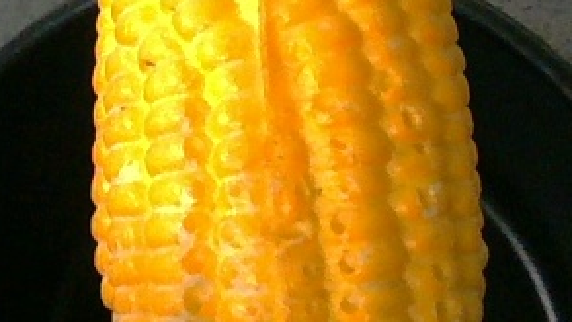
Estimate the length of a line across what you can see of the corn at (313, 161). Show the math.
True size ≈ 4.2 cm
Opposite edges: (92, 161), (477, 161)
Apparent size = 477 − 92 = 385 px
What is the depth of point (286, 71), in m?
0.079
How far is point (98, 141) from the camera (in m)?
0.088
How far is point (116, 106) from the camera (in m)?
0.086
